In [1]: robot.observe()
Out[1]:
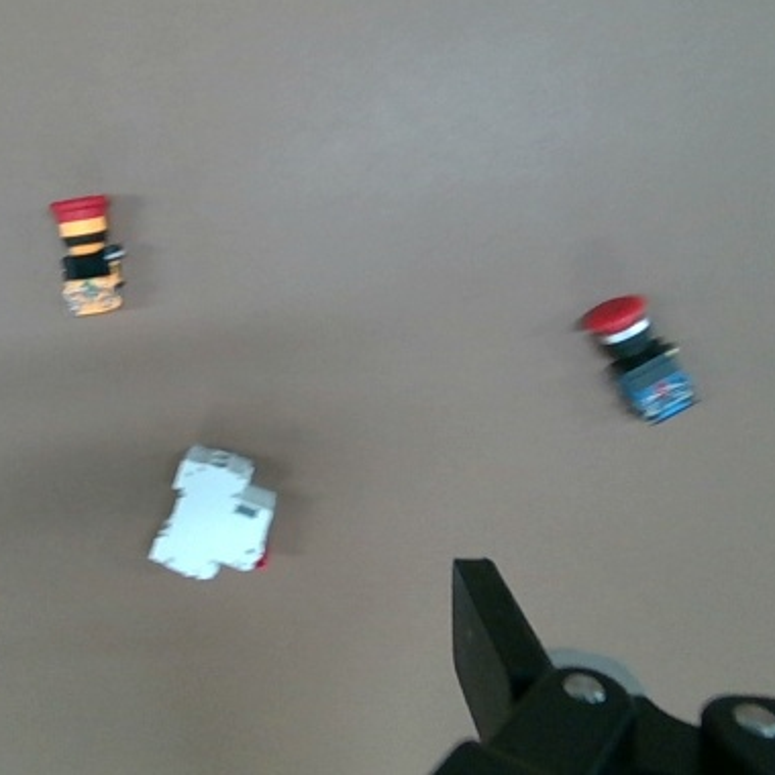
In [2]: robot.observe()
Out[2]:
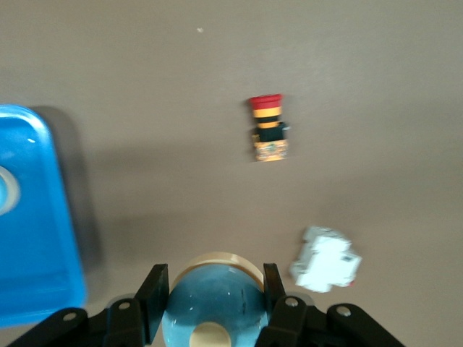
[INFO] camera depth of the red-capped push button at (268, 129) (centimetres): 32.7
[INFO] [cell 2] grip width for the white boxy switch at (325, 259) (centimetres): 7.6
